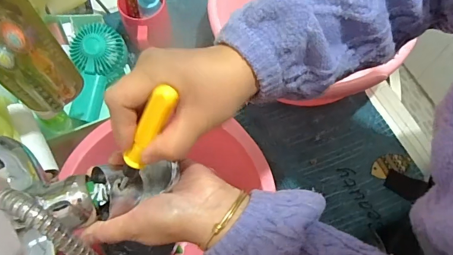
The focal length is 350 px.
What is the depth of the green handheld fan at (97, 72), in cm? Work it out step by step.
Opposite edges: (98, 22), (97, 120)
Actual span ~ 14.3 cm
Apparent span = sqrt((98 - 97)**2 + (120 - 22)**2) = 98 px
Distance from the camera = focal length * actual span / apparent span = 350 * 14.3 / 98 = 51.1 cm
